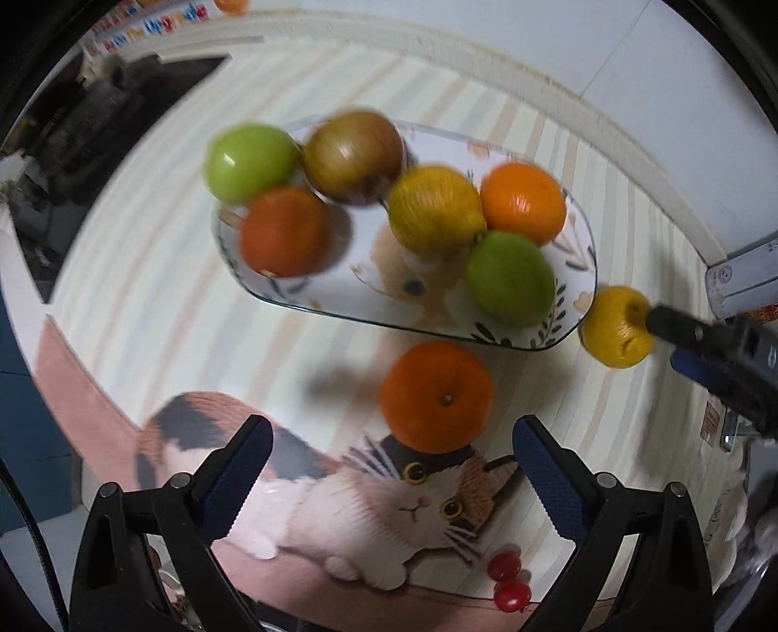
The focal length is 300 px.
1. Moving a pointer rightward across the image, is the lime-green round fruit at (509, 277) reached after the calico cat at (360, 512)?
yes
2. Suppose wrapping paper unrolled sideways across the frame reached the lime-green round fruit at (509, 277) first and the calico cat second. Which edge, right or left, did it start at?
right
